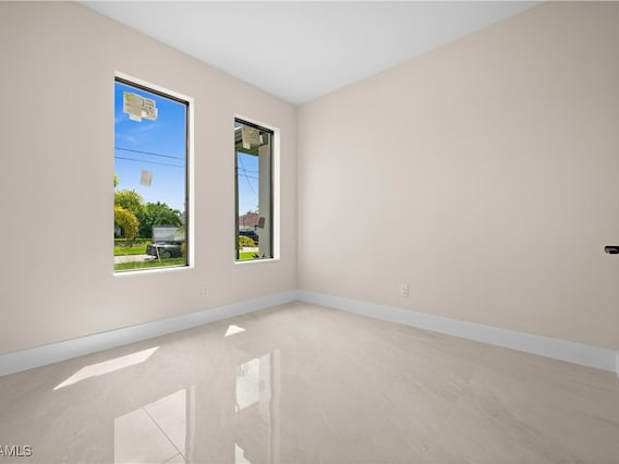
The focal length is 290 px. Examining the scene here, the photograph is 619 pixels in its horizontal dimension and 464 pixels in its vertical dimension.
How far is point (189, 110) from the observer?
3.20 m

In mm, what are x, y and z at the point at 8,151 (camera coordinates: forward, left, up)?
(2065, 2187, 582)

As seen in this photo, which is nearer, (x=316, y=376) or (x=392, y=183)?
(x=316, y=376)

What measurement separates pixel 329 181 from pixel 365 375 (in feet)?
8.38

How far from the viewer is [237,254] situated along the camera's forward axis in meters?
3.71

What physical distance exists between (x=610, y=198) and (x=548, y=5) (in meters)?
1.65

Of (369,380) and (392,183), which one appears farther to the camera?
(392,183)

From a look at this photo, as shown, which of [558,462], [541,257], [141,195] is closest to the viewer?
[558,462]

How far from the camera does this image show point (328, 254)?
13.1 ft

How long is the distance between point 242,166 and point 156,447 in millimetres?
3141

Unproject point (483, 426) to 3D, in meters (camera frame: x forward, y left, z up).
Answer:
(1.54, -0.92, -1.03)

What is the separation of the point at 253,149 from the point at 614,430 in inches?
159

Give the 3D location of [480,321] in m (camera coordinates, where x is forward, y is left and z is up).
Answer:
(2.76, -1.61, -0.85)

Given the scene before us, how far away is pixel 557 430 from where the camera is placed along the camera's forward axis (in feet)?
4.98

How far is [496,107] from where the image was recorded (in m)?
2.68

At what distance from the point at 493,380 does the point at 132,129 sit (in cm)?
379

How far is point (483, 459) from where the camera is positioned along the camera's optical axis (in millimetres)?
1318

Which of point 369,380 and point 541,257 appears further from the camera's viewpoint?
point 541,257

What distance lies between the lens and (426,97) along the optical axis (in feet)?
10.2

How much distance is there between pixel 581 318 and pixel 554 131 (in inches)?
59.7

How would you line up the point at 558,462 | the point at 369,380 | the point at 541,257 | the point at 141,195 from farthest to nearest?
1. the point at 141,195
2. the point at 541,257
3. the point at 369,380
4. the point at 558,462

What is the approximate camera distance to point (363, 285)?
362 centimetres

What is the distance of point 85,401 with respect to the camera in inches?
67.4
